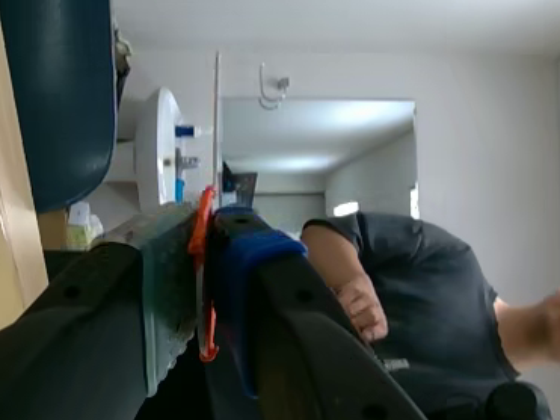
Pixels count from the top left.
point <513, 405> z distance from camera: 96 cm.
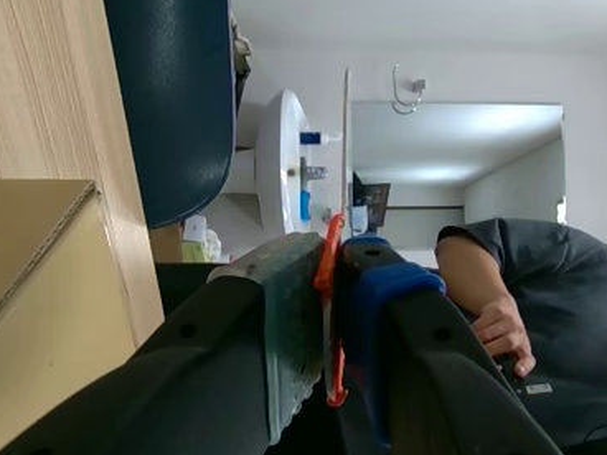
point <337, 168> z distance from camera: 277 cm.
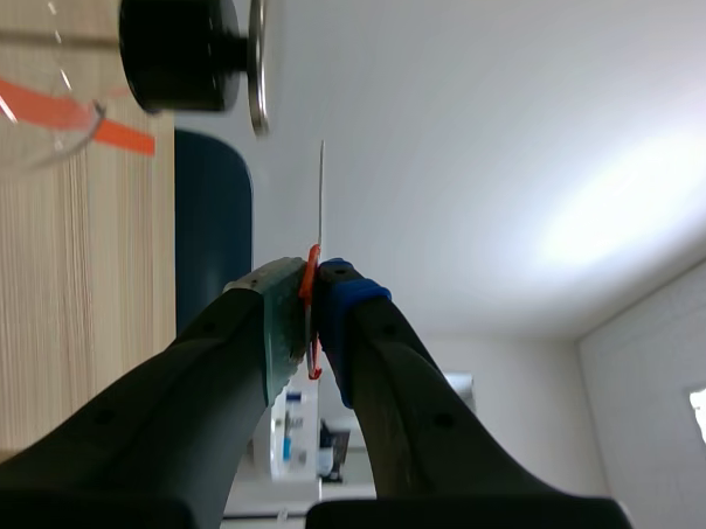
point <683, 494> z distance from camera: 198 cm.
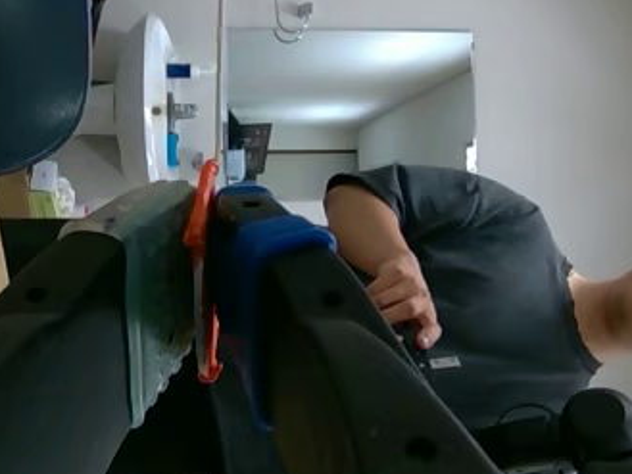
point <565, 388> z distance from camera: 114 cm.
